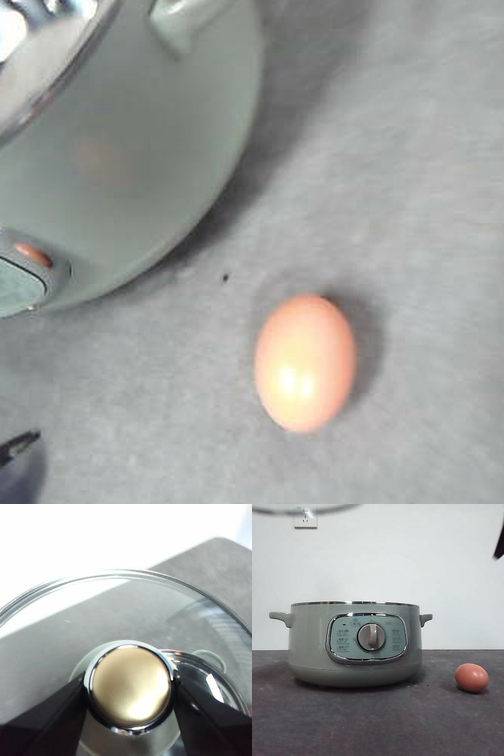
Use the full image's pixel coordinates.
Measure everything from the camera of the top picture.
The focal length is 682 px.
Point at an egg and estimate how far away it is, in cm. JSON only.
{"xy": [306, 360], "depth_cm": 28.1}
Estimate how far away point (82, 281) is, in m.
0.307
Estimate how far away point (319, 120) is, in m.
0.350
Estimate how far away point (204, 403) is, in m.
0.328
